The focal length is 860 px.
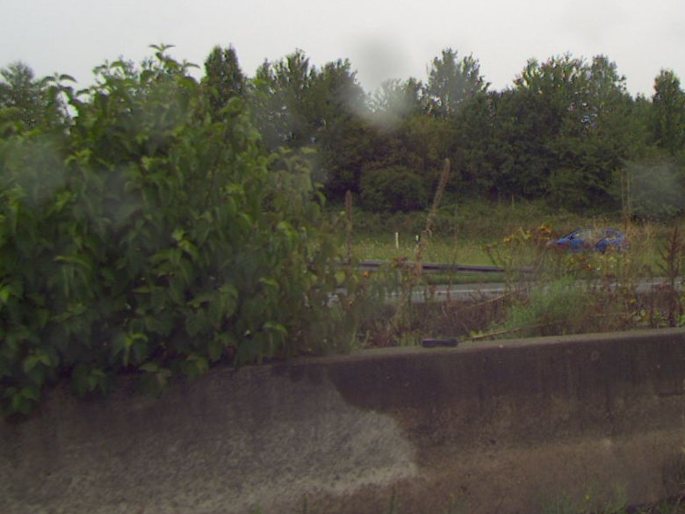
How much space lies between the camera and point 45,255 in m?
3.24

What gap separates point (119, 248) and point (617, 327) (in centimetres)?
256

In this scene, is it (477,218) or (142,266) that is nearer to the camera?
(142,266)

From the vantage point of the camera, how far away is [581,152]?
2138 inches

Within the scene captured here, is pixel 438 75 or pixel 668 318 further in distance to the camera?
pixel 438 75

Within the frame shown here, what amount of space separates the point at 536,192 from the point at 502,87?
7767mm

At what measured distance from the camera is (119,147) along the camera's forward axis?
327 cm

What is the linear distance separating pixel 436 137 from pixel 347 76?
493 inches

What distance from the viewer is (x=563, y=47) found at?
59153 millimetres

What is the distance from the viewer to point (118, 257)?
313 centimetres

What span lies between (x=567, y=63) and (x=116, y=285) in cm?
6048

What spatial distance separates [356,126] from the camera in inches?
2336

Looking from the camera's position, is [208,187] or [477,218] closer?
[208,187]

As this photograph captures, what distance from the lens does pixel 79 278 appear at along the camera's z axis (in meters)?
3.08

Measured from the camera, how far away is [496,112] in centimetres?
5615

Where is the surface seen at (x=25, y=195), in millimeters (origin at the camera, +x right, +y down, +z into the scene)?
(-1177, -227, 3326)

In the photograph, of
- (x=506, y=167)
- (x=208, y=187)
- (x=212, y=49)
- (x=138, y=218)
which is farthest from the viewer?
(x=212, y=49)

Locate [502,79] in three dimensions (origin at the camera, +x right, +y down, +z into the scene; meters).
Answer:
(11.46, -12.14, 60.19)

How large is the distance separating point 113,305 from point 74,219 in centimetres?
58

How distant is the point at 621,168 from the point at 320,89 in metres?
20.8

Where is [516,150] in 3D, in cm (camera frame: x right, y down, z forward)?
(1150, -670, 5598)

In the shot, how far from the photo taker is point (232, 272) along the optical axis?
3.34 metres

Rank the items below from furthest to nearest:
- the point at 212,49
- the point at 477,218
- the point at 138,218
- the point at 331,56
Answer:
the point at 331,56, the point at 212,49, the point at 477,218, the point at 138,218
